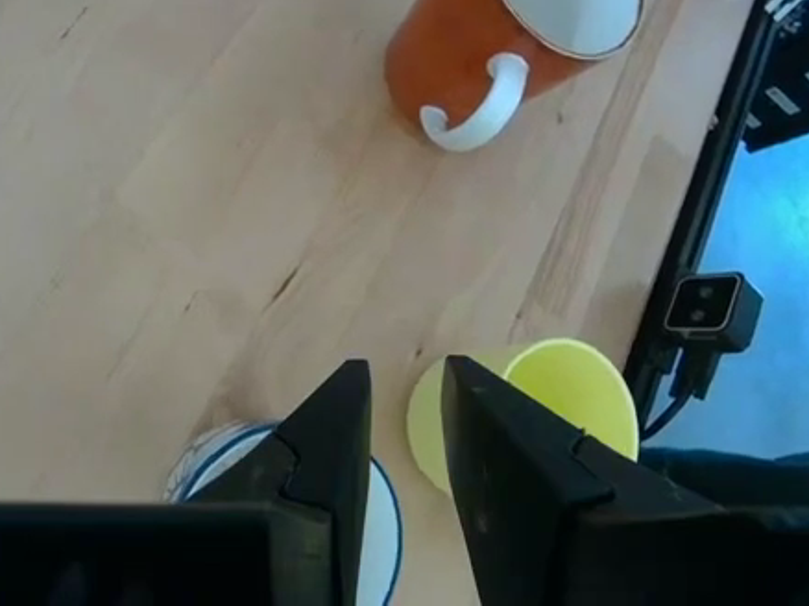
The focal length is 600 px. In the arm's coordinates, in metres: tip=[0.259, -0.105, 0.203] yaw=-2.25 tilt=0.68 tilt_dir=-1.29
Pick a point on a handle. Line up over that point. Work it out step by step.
Handle: pixel (464, 137)
Going straight down, the gripper lands at: (180, 393)
Error right in the picture ≈ 0.113 m
Error up in the picture ≈ 0.121 m
Picture right, in the arm's axes = (cos(yaw), sin(yaw)) = (cos(-2.25), sin(-2.25)) = (-0.628, -0.778)
Picture up, in the arm's axes = (-sin(yaw), cos(yaw)) = (0.778, -0.628)
Move = error right * picture right + error up * picture up = 0.113 * (-0.628, -0.778) + 0.121 * (0.778, -0.628) = (0.023, -0.164) m
New position = tip + move = (0.259, -0.105) + (0.023, -0.164) = (0.282, -0.269) m
Length of the move = sqrt(0.023^2 + (-0.164)^2) = 0.166 m
Lined up before the move (within 0.02 m)? 0.166 >= 0.02, so no
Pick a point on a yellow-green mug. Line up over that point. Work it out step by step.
Yellow-green mug: pixel (558, 368)
Going straight down, the gripper lands at: (180, 393)
Error right in the picture ≈ 0.165 m
Error up in the picture ≈ 0.011 m
Picture right, in the arm's axes = (cos(yaw), sin(yaw)) = (cos(-2.25), sin(-2.25)) = (-0.628, -0.778)
Picture up, in the arm's axes = (-sin(yaw), cos(yaw)) = (0.778, -0.628)
Move = error right * picture right + error up * picture up = 0.165 * (-0.628, -0.778) + 0.011 * (0.778, -0.628) = (-0.095, -0.135) m
New position = tip + move = (0.259, -0.105) + (-0.095, -0.135) = (0.164, -0.240) m
Length of the move = sqrt((-0.095)^2 + (-0.135)^2) = 0.165 m
Lined up before the move (within 0.02 m)? 0.165 >= 0.02, so no
